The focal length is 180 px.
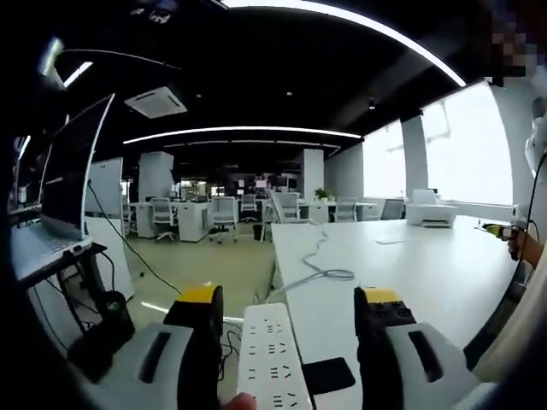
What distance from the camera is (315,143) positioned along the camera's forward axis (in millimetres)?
5462

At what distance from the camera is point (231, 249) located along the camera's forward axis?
2.899m

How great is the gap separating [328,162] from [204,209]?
16.205 feet

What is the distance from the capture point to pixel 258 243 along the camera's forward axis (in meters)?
3.399

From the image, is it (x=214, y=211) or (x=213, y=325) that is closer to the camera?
(x=213, y=325)

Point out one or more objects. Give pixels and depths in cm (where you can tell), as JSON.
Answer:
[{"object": "stand", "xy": [79, 286]}, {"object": "white printer", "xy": [430, 213], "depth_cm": 98.6}, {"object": "white table", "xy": [410, 273], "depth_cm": 37.3}, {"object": "white power strip", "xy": [272, 359], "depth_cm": 15.6}]

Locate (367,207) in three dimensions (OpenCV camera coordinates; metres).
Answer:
(1.743, 0.068, 3.581)

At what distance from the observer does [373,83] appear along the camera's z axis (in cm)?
213.6

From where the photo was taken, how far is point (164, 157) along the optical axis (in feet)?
15.721

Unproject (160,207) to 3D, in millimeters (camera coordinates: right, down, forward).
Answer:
(-2492, 64, 2937)

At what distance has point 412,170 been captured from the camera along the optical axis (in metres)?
2.813

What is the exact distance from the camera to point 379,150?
3957 mm

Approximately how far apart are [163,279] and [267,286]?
1.320 meters

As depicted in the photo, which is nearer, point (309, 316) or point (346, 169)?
point (309, 316)

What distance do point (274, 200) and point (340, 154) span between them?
5.107 m

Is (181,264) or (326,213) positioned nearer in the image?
(181,264)

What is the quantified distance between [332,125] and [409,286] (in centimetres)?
442.9

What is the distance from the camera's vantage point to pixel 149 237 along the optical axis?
2954 millimetres
